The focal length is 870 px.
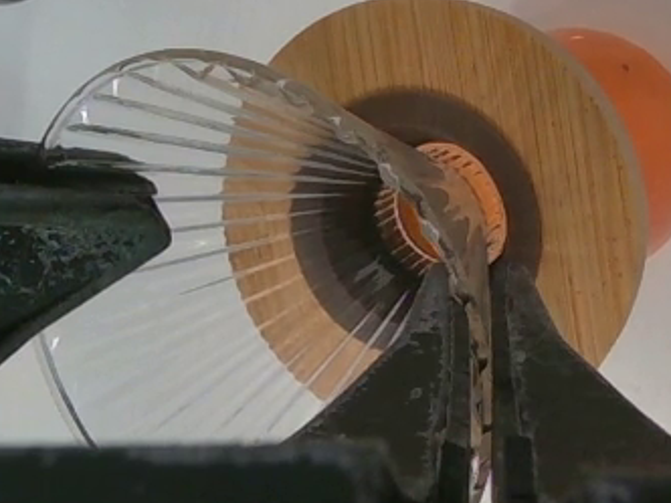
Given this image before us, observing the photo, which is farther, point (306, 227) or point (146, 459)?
point (306, 227)

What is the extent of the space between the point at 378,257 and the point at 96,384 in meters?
0.061

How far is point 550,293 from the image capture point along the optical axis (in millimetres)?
160

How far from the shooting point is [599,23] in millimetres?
275

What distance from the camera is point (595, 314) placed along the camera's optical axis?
158 mm

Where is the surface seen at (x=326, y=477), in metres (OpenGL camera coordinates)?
(0.000, -0.009, -0.034)

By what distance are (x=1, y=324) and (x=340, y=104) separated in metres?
0.070

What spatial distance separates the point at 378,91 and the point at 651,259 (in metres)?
0.159

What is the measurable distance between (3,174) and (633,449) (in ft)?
0.366

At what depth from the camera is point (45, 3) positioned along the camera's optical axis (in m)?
0.394

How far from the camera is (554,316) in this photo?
16.0 cm

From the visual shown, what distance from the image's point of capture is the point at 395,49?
166 mm

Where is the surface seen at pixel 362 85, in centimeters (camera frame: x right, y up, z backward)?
(0.6, 3.2, -17.0)

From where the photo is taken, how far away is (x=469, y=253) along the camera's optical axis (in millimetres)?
142

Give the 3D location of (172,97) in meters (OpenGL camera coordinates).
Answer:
(-0.031, 0.031, -0.179)

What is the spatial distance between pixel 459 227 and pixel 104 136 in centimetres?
7.3

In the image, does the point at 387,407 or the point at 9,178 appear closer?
the point at 387,407

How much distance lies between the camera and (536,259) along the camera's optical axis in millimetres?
160

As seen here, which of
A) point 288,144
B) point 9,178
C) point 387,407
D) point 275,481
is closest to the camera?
point 275,481

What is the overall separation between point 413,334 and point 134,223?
0.223 ft

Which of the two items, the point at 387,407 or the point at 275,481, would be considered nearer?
the point at 275,481

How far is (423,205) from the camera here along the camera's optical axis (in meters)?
0.152

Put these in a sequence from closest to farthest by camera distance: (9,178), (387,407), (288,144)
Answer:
(387,407), (9,178), (288,144)
